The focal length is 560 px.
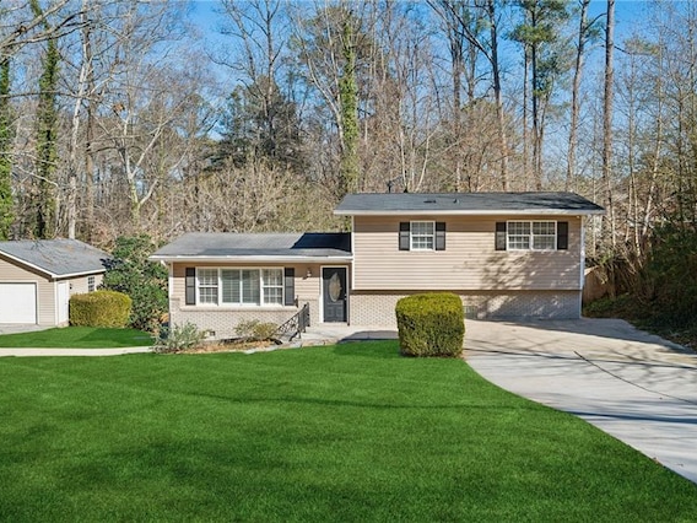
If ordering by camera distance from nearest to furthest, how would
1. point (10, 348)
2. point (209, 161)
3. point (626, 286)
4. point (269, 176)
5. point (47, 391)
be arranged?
point (47, 391) < point (10, 348) < point (626, 286) < point (269, 176) < point (209, 161)

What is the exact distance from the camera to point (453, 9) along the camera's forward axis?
2847 centimetres

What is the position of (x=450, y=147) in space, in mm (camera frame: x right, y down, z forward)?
(4874, -5395, 26402)

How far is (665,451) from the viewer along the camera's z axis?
211 inches

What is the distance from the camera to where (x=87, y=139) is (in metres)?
29.1

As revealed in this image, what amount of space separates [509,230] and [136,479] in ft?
47.6

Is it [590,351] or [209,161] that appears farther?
[209,161]

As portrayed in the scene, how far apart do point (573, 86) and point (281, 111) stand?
50.0 ft

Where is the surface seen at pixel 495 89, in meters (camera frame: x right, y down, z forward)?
(7.27, -8.55, 27.47)

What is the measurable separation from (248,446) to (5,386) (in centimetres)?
585

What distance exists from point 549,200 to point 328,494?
15.4 meters

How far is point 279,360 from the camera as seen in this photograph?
456 inches

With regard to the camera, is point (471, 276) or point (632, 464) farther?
point (471, 276)

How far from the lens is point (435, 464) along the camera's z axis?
5042mm

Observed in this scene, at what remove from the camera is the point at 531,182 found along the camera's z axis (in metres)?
26.9

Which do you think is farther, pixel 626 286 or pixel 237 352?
pixel 626 286

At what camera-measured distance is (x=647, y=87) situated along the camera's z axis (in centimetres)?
1725

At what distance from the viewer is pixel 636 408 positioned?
718 cm

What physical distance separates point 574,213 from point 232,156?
19308 millimetres

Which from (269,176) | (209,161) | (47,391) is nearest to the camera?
(47,391)

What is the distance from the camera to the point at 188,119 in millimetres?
30859

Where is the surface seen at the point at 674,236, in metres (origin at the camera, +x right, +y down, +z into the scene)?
(9.17, -0.71, 15.45)

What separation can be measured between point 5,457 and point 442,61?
2741 centimetres
